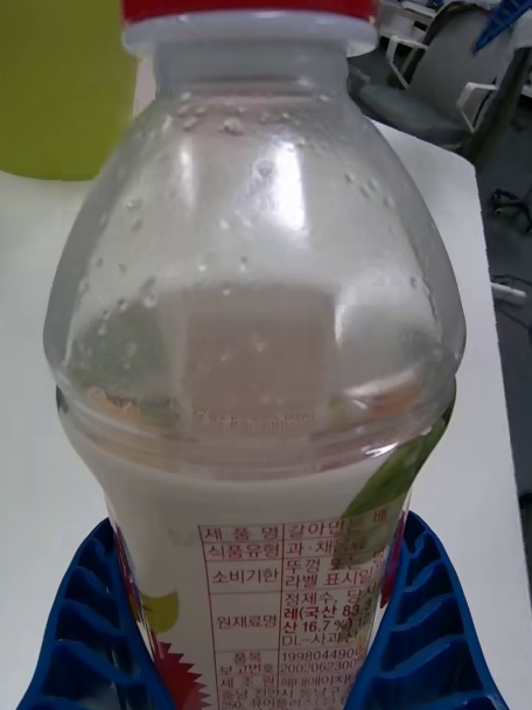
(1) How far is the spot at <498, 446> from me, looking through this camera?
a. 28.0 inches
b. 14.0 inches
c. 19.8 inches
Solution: b.
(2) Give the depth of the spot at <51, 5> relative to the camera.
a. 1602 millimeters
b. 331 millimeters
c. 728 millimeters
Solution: b.
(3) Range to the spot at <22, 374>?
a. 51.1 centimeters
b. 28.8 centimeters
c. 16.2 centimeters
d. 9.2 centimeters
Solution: b.
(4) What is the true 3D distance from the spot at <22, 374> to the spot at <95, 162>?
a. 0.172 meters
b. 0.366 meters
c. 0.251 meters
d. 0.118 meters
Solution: c.
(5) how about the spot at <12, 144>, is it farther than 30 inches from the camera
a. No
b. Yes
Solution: a.
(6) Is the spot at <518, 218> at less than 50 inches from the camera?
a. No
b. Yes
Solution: a.
